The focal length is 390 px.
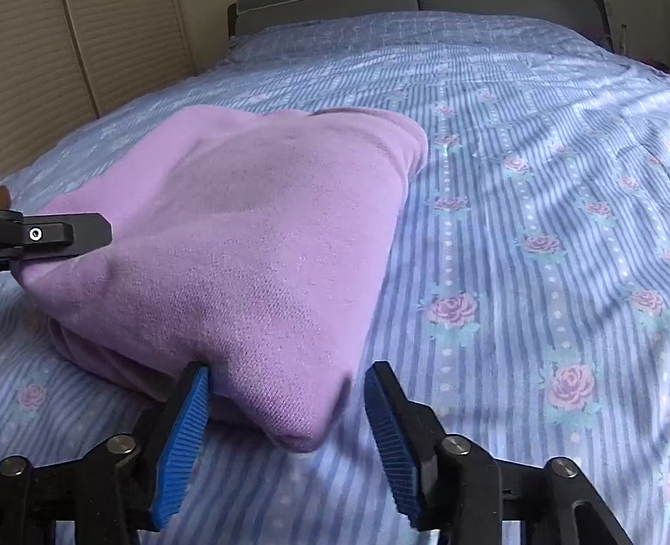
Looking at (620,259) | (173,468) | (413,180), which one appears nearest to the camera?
(173,468)

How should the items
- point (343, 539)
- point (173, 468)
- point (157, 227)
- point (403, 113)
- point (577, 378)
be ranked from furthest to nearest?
point (403, 113) > point (157, 227) > point (577, 378) > point (343, 539) > point (173, 468)

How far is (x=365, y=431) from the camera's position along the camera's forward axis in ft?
0.437

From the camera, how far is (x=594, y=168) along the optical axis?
0.810ft

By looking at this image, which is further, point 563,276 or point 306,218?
point 563,276

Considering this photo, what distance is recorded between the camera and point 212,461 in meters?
0.131

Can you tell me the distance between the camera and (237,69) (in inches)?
39.93

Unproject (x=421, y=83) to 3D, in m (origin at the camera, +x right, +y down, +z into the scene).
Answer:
(0.117, -0.240, 0.447)

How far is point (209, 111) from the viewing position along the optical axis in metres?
0.224

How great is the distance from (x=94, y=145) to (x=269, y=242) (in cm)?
57.4

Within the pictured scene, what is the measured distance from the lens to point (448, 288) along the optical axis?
0.586 feet

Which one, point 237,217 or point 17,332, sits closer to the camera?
point 237,217

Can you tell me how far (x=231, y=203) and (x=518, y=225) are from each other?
0.160 metres

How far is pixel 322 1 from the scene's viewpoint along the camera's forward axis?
147.3 centimetres

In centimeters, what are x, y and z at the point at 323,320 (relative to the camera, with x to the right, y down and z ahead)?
(-0.4, 1.6, 12.4)

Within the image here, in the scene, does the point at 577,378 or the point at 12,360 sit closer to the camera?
the point at 577,378

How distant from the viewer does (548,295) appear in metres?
0.162

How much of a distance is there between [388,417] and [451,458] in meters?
0.023

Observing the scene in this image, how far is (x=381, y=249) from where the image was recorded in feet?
0.516

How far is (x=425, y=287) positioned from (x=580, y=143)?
0.756 ft

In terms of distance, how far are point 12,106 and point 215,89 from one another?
101.3cm

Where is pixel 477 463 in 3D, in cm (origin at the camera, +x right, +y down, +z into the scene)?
(3.1, 3.9, 7.0)

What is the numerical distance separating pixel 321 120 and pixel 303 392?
0.472 ft
